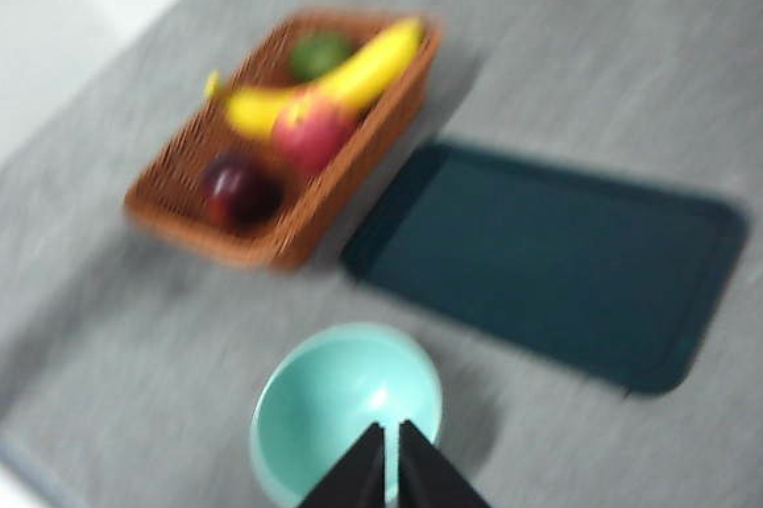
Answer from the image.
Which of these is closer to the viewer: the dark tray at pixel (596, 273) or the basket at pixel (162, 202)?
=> the dark tray
